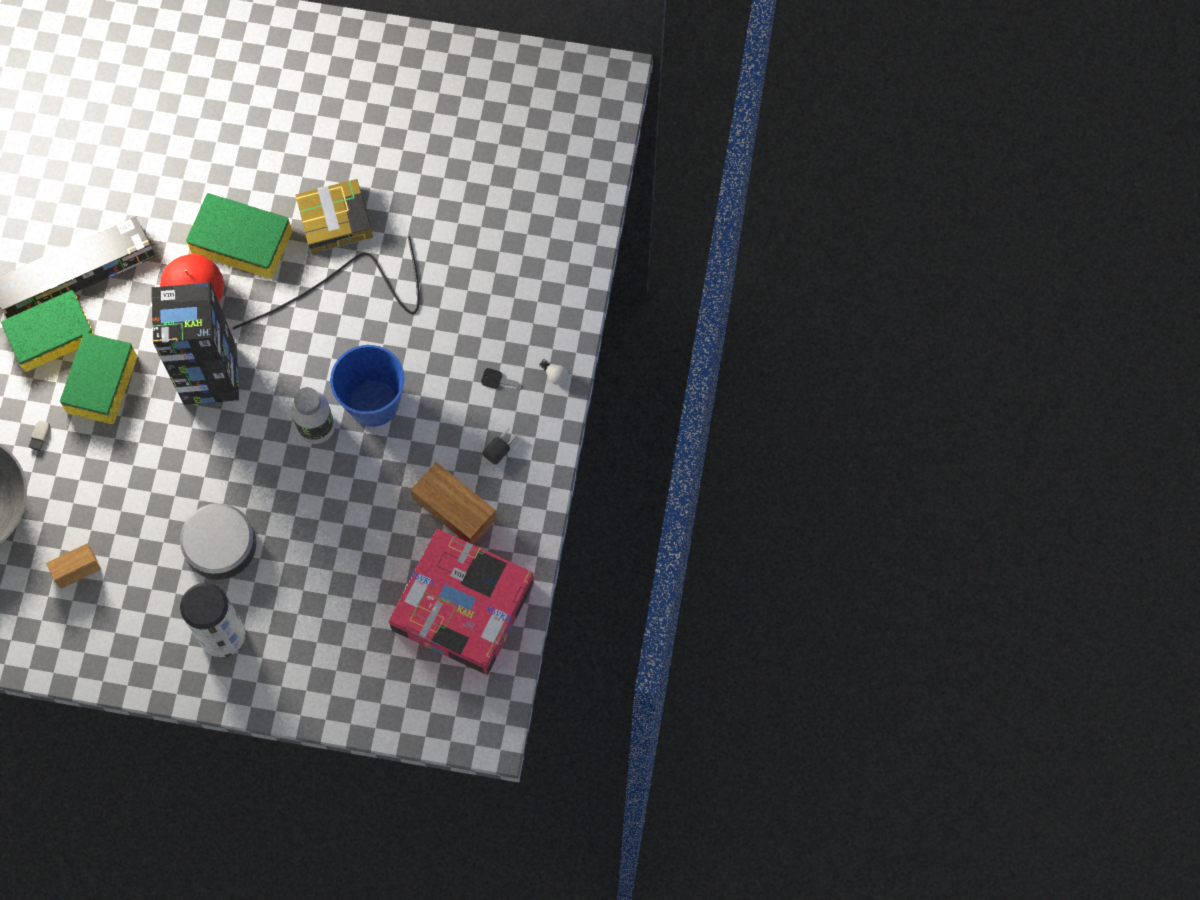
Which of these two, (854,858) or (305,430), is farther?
(854,858)

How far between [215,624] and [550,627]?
3.297 feet

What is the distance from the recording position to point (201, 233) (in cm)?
264.7

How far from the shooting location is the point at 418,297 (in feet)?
8.714

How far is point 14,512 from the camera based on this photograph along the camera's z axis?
8.352ft

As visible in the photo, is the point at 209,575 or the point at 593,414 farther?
the point at 593,414

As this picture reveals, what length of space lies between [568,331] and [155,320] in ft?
1.656

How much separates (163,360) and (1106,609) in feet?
5.173

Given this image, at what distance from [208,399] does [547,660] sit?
89.2 cm

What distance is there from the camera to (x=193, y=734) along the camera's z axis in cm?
326.8

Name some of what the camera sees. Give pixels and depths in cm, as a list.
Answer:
- bulb (554, 372): 260.3 cm

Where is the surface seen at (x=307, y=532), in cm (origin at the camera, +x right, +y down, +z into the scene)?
(-34.4, 9.7, 255.8)

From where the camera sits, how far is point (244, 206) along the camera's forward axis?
8.725 feet

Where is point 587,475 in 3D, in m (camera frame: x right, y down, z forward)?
(-0.020, 0.040, 3.408)

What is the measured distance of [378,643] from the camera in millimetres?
2514

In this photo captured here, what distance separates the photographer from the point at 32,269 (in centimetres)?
263.1

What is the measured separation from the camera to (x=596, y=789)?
324.3cm

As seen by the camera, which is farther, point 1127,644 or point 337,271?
point 1127,644
